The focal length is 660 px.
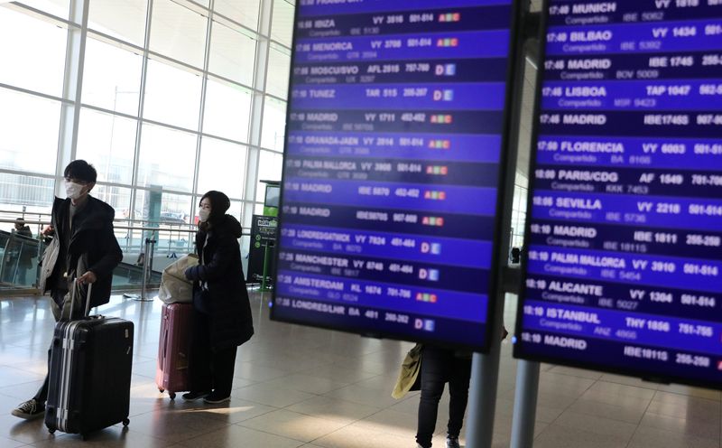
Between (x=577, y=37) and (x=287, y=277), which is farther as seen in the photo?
(x=287, y=277)

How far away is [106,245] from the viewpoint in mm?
5090

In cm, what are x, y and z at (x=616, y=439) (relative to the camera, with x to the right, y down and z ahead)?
(221, 186, 568)

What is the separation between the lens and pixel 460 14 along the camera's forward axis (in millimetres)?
1929

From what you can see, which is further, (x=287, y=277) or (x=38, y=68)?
(x=38, y=68)

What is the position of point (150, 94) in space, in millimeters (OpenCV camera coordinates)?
(-5329, -3275, 16609)

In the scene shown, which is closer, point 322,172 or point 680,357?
point 680,357

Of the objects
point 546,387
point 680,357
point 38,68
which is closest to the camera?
point 680,357

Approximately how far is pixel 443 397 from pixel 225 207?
3.02 m

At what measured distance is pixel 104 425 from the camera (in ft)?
15.6

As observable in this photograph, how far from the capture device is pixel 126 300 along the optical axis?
11.4 m

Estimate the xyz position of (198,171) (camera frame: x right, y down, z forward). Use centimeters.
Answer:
(-453, -147, 1825)

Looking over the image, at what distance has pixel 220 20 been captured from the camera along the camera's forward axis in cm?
1844

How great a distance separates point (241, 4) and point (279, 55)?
2154 mm

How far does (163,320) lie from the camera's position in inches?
235

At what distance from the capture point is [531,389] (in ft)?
9.11

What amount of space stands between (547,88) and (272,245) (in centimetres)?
1386

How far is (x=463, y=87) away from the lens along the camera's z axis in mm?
1904

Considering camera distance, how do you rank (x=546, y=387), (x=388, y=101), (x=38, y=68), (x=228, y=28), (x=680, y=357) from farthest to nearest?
(x=228, y=28)
(x=38, y=68)
(x=546, y=387)
(x=388, y=101)
(x=680, y=357)

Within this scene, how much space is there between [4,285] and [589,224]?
35.2 feet

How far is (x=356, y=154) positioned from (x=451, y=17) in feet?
1.62

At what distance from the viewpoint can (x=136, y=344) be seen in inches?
307

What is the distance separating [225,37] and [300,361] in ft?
44.7
